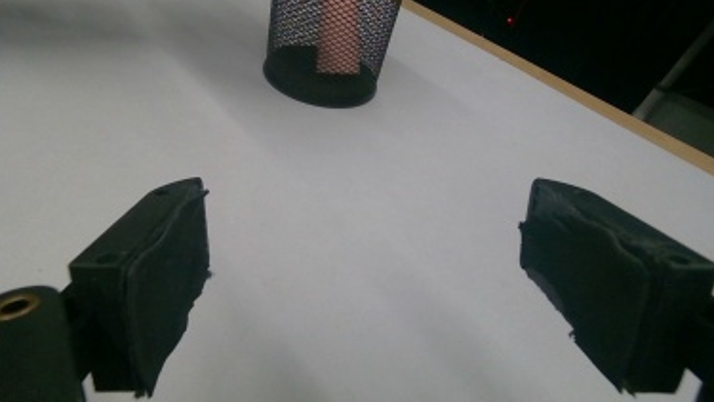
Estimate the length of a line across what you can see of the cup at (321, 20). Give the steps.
Actual size: about 7.6 cm
Edges: (271, 14), (392, 29)
Size in the image = sqrt((392 - 271)^2 + (29 - 14)^2) = 122 px
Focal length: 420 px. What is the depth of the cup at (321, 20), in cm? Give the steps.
Distance from the camera = focal length * actual size / size in the image = 420 * 7.6 / 122 = 26.2 cm
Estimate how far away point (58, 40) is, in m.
0.272
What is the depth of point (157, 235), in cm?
7.1
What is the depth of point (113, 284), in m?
0.061
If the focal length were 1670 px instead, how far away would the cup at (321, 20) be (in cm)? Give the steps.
Distance from the camera = focal length * actual size / size in the image = 1670 * 7.6 / 122 = 104.0 cm
